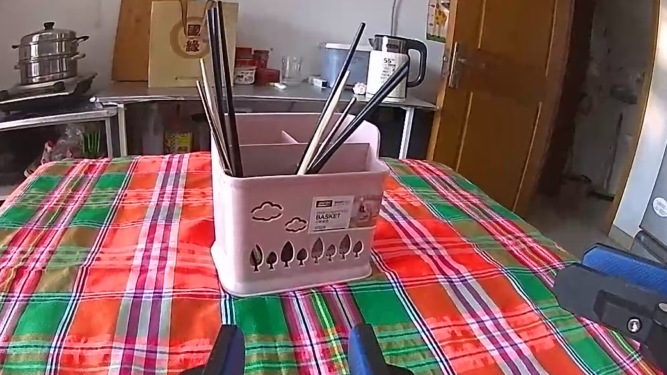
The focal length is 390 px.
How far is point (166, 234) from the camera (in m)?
0.413
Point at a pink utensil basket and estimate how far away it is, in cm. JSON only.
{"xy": [288, 231], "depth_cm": 33.2}
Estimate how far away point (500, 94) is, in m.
1.453
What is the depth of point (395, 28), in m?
1.627
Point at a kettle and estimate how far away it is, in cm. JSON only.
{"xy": [391, 52], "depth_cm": 124.1}
